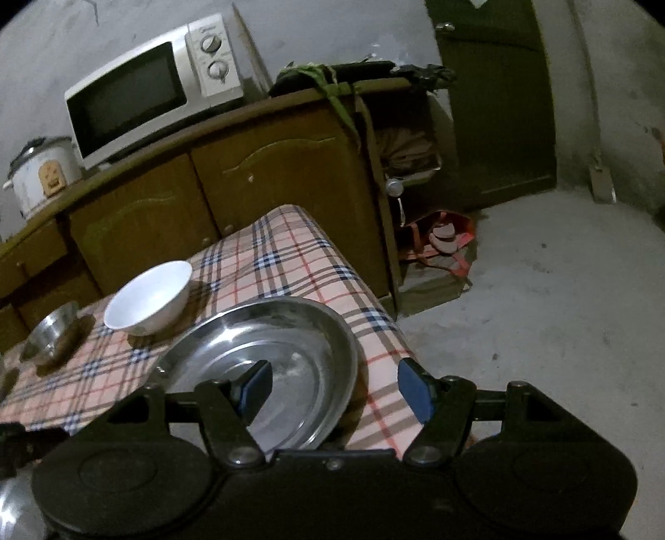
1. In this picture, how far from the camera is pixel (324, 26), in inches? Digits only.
32.8
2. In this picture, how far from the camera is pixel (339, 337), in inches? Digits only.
9.7
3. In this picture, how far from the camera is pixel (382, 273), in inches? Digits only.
33.7
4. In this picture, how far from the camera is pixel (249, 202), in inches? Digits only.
25.6
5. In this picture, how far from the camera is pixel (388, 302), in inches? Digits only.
35.8
